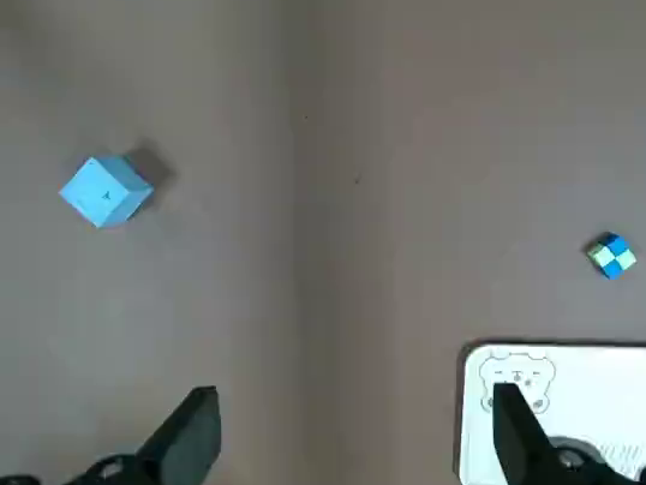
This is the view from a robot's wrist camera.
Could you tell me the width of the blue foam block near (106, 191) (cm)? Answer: 8
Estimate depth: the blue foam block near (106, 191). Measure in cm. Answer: 54
